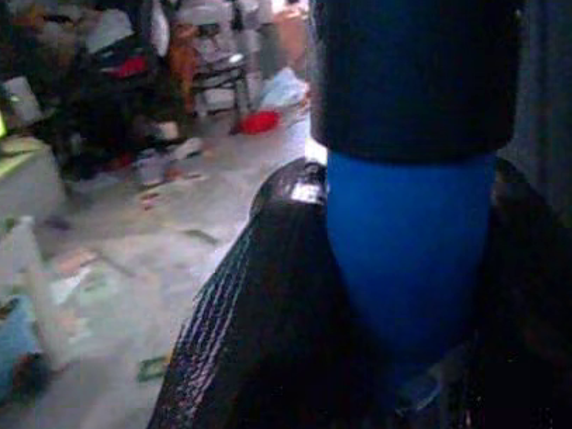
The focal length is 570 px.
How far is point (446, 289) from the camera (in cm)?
6.6
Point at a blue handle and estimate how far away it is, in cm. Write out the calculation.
Position in the image: (409, 246)
Endpoints: (341, 269), (477, 270)
Apparent size = sqrt((477 - 341)^2 + (270 - 269)^2) = 136 px
Physical size: about 1.6 cm
Distance = focal length * physical size / apparent size = 570 * 1.6 / 136 = 6.7 cm
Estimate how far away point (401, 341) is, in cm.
6.9
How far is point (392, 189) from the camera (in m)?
0.062
